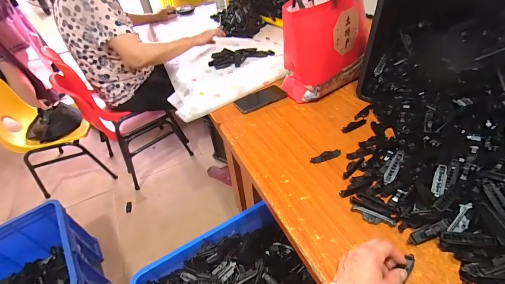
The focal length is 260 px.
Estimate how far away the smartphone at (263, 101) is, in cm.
82.9
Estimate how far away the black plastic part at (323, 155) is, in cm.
63.7
